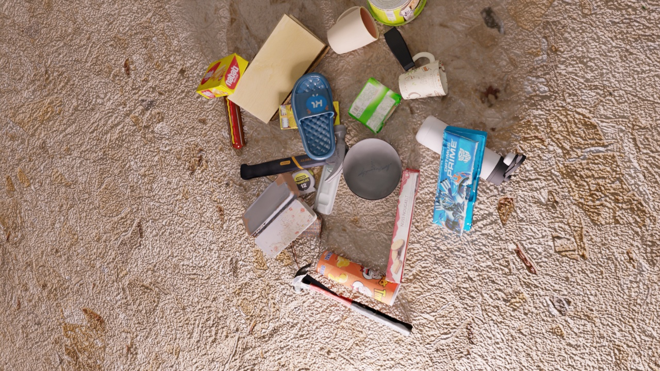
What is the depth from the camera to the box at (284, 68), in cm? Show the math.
Opposite edges: (307, 28), (249, 113)
True size parallel to the image plane: about 25.9 cm
Size in the image = sqrt((307 - 249)^2 + (113 - 28)^2) = 103 px
Focal length: about 470 px
Depth = focal length * true size / size in the image = 470 * 25.9 / 103 = 118.2 cm
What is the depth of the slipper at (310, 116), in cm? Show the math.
Opposite edges: (307, 73), (320, 160)
True size parallel to the image plane: about 21.3 cm
Size in the image = sqrt((320 - 307)^2 + (160 - 73)^2) = 88 px
Depth = focal length * true size / size in the image = 470 * 21.3 / 88 = 113.8 cm
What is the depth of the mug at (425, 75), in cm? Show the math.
Opposite edges: (398, 80), (447, 80)
True size parallel to the image plane: about 11.5 cm
Size in the image = 447 - 398 = 49 px
Depth = focal length * true size / size in the image = 470 * 11.5 / 49 = 110.3 cm
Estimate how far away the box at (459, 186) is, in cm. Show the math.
Opposite edges: (466, 128), (449, 230)
True size parallel to the image plane: about 23.1 cm
Size in the image = sqrt((466 - 449)^2 + (230 - 128)^2) = 103 px
Depth = focal length * true size / size in the image = 470 * 23.1 / 103 = 105.4 cm
